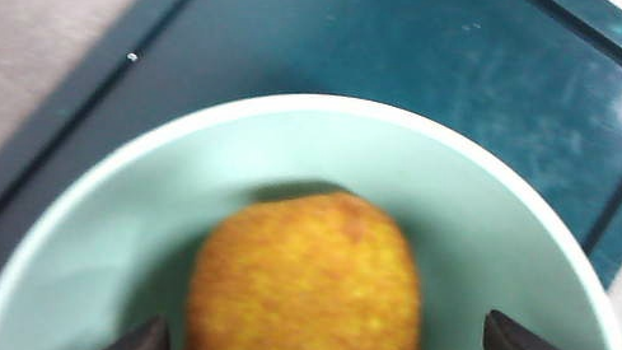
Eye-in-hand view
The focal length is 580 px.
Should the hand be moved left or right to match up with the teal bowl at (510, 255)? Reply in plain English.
To center on the teal bowl at (510, 255), the arm must translate right.
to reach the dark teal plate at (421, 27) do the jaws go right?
yes
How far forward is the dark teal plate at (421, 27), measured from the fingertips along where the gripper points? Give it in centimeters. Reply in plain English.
In the gripper's forward direction, the gap from the tips to the dark teal plate at (421, 27) measures 8.4 cm.
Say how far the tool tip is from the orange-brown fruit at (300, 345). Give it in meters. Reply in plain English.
The straight-line distance between the gripper tips and the orange-brown fruit at (300, 345) is 0.011 m.
